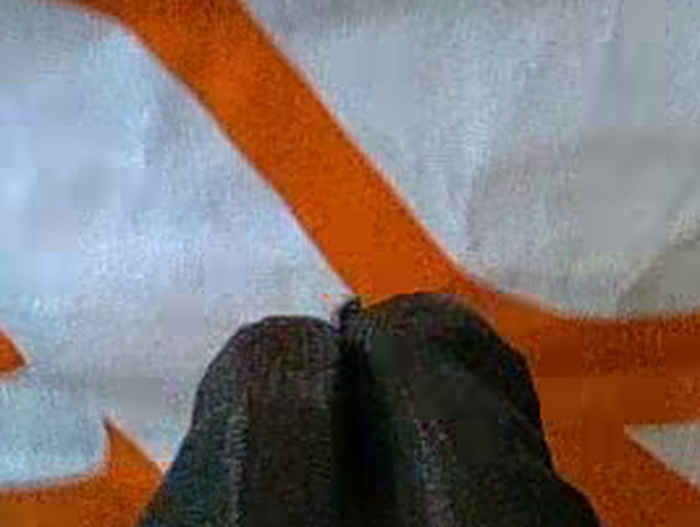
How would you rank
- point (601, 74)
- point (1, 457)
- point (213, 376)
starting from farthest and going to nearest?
1. point (1, 457)
2. point (601, 74)
3. point (213, 376)

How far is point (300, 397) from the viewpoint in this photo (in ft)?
0.247

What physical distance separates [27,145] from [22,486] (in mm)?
94

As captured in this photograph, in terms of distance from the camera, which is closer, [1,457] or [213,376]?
[213,376]

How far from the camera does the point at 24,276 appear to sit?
206mm

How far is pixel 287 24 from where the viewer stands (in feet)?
0.556

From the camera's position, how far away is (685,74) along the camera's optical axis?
0.173 m

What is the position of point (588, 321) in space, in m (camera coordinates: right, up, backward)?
(0.045, -0.011, -0.207)

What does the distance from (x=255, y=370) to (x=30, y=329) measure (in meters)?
0.147

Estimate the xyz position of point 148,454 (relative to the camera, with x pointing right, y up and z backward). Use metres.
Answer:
(-0.045, -0.043, -0.232)

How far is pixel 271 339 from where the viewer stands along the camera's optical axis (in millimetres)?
84

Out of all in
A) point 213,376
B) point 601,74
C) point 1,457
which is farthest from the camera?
point 1,457

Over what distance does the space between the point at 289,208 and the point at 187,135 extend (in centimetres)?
2.3

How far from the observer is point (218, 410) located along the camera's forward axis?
76 millimetres

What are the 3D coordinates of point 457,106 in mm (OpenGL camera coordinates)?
(17, 26, -177)

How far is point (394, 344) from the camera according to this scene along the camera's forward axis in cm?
8.6

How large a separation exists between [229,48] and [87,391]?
0.286 feet

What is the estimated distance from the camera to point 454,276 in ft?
0.651

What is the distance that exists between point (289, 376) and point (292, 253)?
12.0 centimetres

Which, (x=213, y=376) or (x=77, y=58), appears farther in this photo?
(x=77, y=58)

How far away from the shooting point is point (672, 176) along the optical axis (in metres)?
0.186
